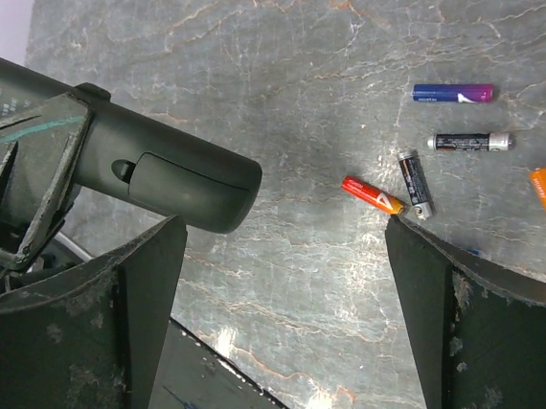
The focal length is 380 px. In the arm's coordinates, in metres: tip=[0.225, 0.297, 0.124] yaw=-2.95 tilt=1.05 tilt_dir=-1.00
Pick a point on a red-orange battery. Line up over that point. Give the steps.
Red-orange battery: pixel (373, 195)
Going straight down, the gripper lands at: (380, 214)
Error right in the image ≈ -0.002 m
Error up in the image ≈ 0.012 m
Image right, in the arm's axes = (cos(yaw), sin(yaw)) = (cos(-2.95), sin(-2.95)) = (-0.982, -0.190)
Image up, in the arm's axes = (-sin(yaw), cos(yaw)) = (0.190, -0.982)
Move = error right × image right + error up × image up = -0.002 × (-0.982, -0.190) + 0.012 × (0.190, -0.982) = (0.004, -0.011) m
New position = tip + move = (0.225, 0.297) + (0.004, -0.011) = (0.229, 0.286) m
Length of the move = √(0.004² + (-0.011)²) = 0.012 m
Already lined up (within 0.02 m)? 0.012 < 0.02, so yes
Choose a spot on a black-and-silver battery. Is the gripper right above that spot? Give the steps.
Black-and-silver battery: pixel (409, 160)
Going straight down, the gripper lands at: (380, 214)
Error right in the image ≈ 0.022 m
Error up in the image ≈ 0.032 m
Image right, in the arm's axes = (cos(yaw), sin(yaw)) = (cos(-2.95), sin(-2.95)) = (-0.982, -0.190)
Image up, in the arm's axes = (-sin(yaw), cos(yaw)) = (0.190, -0.982)
Move = error right × image right + error up × image up = 0.022 × (-0.982, -0.190) + 0.032 × (0.190, -0.982) = (-0.016, -0.036) m
New position = tip + move = (0.225, 0.297) + (-0.016, -0.036) = (0.209, 0.261) m
Length of the move = √((-0.016)² + (-0.036)²) = 0.039 m
Lined up (within 0.02 m)? 0.039 ≥ 0.02, so no
